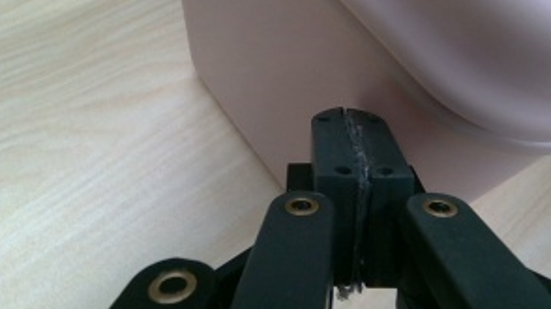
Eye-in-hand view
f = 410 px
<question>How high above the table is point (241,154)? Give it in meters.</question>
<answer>Approx. 0.000 m.</answer>
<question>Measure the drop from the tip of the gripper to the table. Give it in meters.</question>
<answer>Approx. 0.088 m.</answer>
